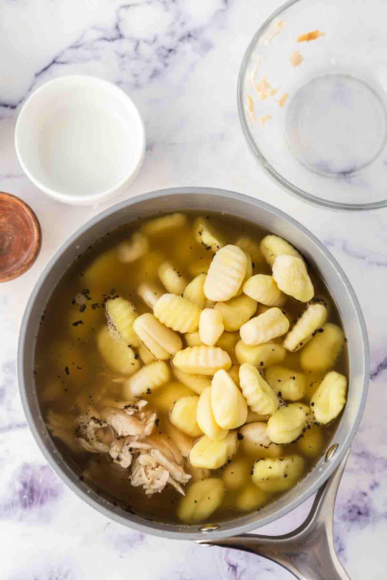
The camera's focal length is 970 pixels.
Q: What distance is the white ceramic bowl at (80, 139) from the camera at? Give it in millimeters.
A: In this image, the depth of the white ceramic bowl at (80, 139) is roughly 739 millimeters.
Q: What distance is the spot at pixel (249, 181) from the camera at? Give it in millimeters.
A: In this image, the depth of the spot at pixel (249, 181) is roughly 730 millimeters.
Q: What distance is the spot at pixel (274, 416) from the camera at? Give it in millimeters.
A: In this image, the depth of the spot at pixel (274, 416) is roughly 656 millimeters.
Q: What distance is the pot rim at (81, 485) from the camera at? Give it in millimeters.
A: In this image, the depth of the pot rim at (81, 485) is roughly 658 millimeters.
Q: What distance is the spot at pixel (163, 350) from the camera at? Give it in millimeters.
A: In this image, the depth of the spot at pixel (163, 350) is roughly 667 millimeters.
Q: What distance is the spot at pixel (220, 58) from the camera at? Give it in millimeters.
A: In this image, the depth of the spot at pixel (220, 58) is roughly 741 millimeters.
